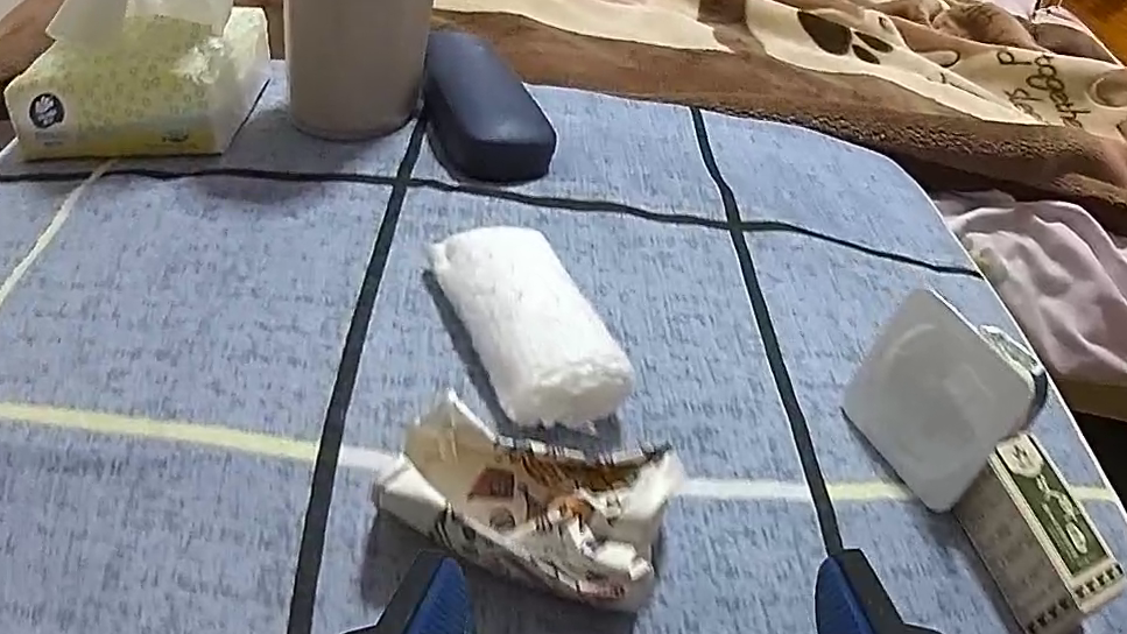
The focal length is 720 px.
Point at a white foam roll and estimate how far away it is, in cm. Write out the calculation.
Position in the image: (532, 329)
Edge pixels: (475, 354), (585, 296)
Apparent span = sqrt((585 - 475)^2 + (354 - 296)^2) = 124 px
Real span: about 4.4 cm
Distance from the camera = focal length * real span / apparent span = 720 * 4.4 / 124 = 25.5 cm
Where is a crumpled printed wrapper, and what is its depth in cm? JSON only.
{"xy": [537, 509], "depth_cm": 19.2}
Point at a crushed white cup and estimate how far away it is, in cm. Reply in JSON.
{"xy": [939, 399], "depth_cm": 24.0}
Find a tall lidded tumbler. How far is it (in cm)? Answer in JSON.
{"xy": [363, 8], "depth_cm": 29.4}
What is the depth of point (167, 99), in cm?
27.2
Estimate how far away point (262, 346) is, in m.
0.228
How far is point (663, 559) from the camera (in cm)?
21.1
